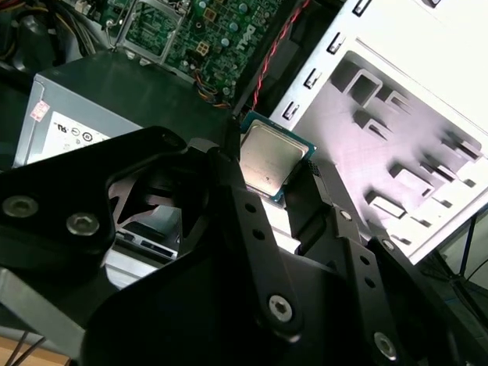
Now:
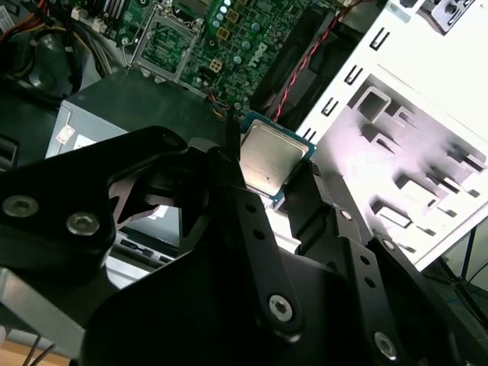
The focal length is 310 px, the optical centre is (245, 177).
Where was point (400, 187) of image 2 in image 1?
[393, 176]
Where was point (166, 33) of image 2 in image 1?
[152, 14]
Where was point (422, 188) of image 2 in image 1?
[416, 177]
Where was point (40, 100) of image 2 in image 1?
[25, 85]
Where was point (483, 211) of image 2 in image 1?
[479, 202]
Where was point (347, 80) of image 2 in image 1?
[329, 50]
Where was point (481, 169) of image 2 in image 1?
[476, 157]
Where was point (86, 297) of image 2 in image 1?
on the gripper
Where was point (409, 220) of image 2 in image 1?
[403, 211]
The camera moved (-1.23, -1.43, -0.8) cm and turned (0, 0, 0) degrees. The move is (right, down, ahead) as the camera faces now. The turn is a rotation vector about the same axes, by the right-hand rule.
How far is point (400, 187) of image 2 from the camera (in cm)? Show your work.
Same point in image 1: (393, 176)
Lens distortion: small
Corrected for the turn = (393, 176) rotated by (0, 0, 0) degrees = (393, 176)
Disparity in y = 176 − 187 = -11 px
Pixels from centre = 176 − 177 = -1 px
Depth = (focal length × move down − pixels from centre × move ahead) / disparity = (310 × (-1.43) − (-1) × (-0.8)) / (-11) = (-443.3 − 0.8) / (-11) = -444.1 / (-11) = 40.4 cm
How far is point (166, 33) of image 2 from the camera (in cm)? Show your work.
Same point in image 1: (152, 14)
Lens distortion: small
Corrected for the turn = (152, 14) rotated by (0, 0, 0) degrees = (152, 14)
Disparity in y = 14 − 33 = -19 px
Pixels from centre = 14 − 177 = -163 px
Depth = (focal length × move down − pixels from centre × move ahead) / disparity = (310 × (-1.43) − (-163) × (-0.8)) / (-19) = (-443.3 − 130.4) / (-19) = -573.7 / (-19) = 30.2 cm
